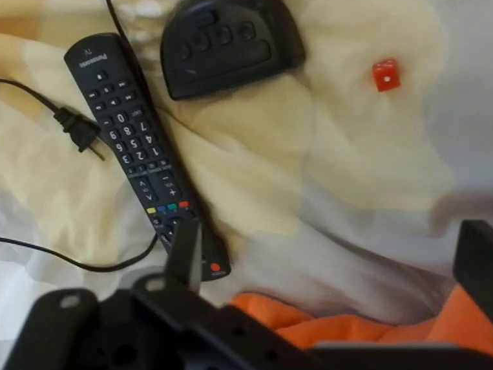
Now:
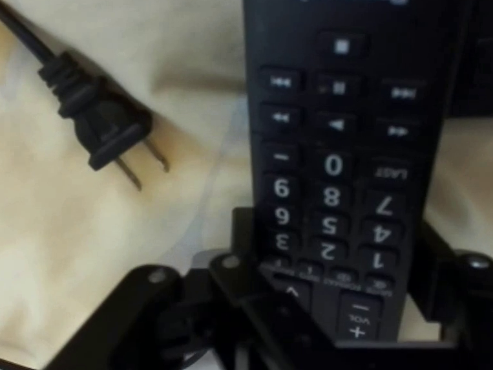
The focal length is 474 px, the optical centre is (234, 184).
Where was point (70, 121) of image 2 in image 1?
[68, 134]
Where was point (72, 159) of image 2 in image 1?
[73, 151]
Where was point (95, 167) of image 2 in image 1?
[80, 151]
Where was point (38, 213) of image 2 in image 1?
[65, 179]
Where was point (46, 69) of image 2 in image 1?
[56, 114]
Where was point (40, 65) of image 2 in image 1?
[53, 113]
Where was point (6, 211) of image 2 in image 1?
[52, 180]
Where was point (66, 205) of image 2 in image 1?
[75, 173]
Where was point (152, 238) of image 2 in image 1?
[113, 183]
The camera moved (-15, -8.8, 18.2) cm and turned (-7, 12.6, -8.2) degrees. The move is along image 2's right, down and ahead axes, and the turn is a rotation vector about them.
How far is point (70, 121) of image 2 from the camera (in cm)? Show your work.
In image 1: (68, 134)
Lens distortion: small
With the camera's turn undone = (68, 134) rotated by (7, -12.6, 8.2) degrees = (-52, 31)
Parallax in x = -52 - 70 = -122 px
Pixels from centre = -52 - 234 = -286 px
Depth = (focal length * move right - pixels from centre * move ahead) / parallax = (474 * (-15) - (-286) * 18.2) / (-122) = (-7110 - (-5205.2)) / (-122) = -1904.8 / (-122) = 15.6 cm
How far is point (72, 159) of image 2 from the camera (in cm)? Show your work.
In image 1: (73, 151)
Lens distortion: small
With the camera's turn undone = (73, 151) rotated by (7, -12.6, 8.2) degrees = (-48, 51)
Parallax in x = -48 - 72 = -120 px
Pixels from centre = -48 - 234 = -282 px
Depth = (focal length * move right - pixels from centre * move ahead) / parallax = (474 * (-15) - (-282) * 18.2) / (-120) = (-7110 - (-5132.4)) / (-120) = -1977.6 / (-120) = 16.5 cm
